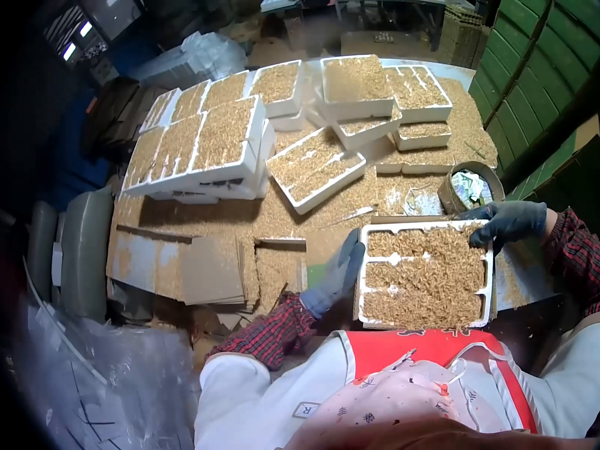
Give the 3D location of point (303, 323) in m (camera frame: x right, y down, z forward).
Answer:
(0.003, 0.156, 0.342)

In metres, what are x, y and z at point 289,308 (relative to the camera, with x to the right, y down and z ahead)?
(-0.019, 0.133, 0.351)

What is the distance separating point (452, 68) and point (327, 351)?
4.661 feet

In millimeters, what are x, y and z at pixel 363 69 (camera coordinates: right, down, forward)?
(171, -451, 537)

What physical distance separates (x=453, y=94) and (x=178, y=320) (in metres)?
2.176

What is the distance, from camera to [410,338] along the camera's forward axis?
0.270 metres

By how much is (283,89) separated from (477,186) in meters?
0.700

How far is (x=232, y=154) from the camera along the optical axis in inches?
21.23

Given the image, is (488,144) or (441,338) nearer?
(441,338)

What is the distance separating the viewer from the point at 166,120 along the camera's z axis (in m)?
0.811

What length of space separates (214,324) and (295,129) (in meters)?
1.368

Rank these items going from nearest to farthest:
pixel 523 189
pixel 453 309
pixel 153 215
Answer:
pixel 453 309, pixel 523 189, pixel 153 215

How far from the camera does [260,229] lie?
27.67 inches

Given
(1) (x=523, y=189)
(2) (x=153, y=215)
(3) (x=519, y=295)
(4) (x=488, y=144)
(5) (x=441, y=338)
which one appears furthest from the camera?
(2) (x=153, y=215)

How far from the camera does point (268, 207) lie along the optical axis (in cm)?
71.4

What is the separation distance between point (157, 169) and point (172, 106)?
0.435 meters

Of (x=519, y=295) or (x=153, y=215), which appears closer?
(x=519, y=295)

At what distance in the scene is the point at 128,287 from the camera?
3.709 ft

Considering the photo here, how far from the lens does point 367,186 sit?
2.184ft

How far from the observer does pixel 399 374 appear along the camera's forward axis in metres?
0.149

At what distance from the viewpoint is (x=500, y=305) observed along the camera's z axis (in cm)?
51.5

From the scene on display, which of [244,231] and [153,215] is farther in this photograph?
[153,215]

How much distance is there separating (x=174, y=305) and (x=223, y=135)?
136.5 cm
